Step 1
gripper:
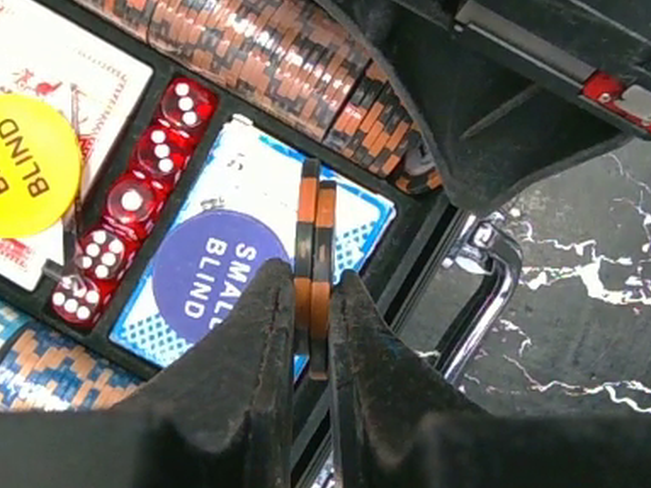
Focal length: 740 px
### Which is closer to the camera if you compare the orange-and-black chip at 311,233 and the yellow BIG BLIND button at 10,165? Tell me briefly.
Pretty sure it's the orange-and-black chip.

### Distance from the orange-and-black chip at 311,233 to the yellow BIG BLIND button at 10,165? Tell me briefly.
Looks like 153 millimeters.

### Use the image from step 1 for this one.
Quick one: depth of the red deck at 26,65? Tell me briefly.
It's 251 millimeters away.

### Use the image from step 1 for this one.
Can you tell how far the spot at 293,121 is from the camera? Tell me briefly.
Its depth is about 244 millimeters.

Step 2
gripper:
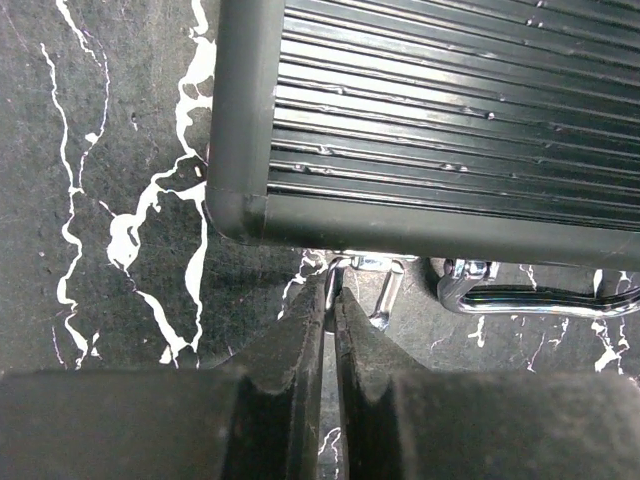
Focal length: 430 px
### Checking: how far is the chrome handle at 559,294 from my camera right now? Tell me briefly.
Around 203 millimeters.

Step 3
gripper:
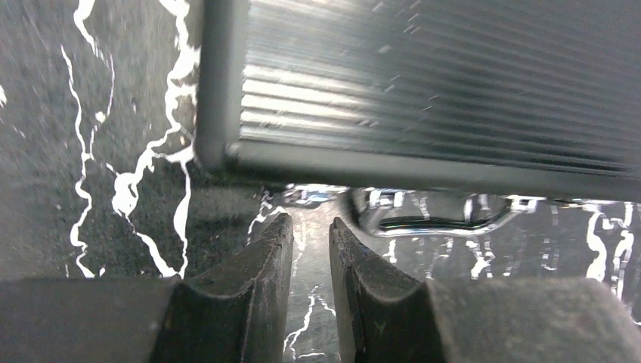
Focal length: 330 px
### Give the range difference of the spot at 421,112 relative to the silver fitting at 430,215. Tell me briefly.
I'd say -88 millimeters.

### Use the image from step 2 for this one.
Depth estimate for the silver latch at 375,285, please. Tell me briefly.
It's roughly 187 millimeters from the lens.

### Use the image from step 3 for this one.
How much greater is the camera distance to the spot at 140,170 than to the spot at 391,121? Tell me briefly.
Roughly 29 millimeters.

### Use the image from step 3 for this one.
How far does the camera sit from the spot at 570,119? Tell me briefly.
169 millimeters or so.

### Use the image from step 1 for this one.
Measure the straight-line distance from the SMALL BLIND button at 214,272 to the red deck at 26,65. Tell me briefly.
Around 98 millimeters.

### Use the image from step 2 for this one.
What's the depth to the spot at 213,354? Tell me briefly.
180 millimeters or so.

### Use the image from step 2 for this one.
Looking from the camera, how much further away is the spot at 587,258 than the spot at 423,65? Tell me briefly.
Around 23 millimeters deeper.

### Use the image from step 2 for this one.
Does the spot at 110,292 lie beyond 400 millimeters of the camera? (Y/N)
N

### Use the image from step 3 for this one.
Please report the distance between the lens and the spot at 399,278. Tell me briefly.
Roughly 79 millimeters from the viewpoint.

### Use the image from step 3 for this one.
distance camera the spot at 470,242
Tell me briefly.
It's roughly 241 millimeters from the lens.

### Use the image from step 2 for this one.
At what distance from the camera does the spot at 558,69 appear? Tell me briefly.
Estimated at 115 millimeters.

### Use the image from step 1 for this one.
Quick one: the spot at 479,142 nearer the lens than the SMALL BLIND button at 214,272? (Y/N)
Y

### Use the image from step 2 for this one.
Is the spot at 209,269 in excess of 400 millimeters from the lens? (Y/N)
N

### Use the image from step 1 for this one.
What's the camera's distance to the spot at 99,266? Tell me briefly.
Close to 258 millimeters.

